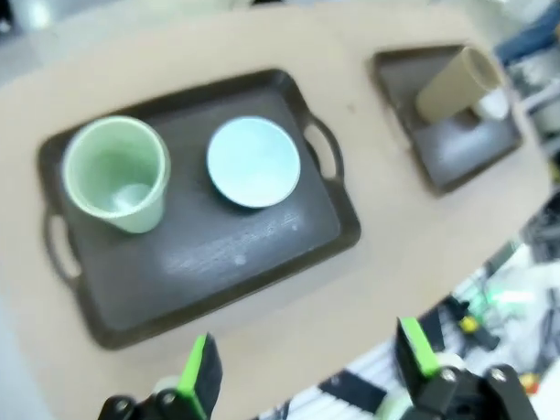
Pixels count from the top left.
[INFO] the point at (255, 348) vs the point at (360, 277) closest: point at (255, 348)
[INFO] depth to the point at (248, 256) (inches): 17
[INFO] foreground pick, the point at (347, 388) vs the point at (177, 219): point at (177, 219)
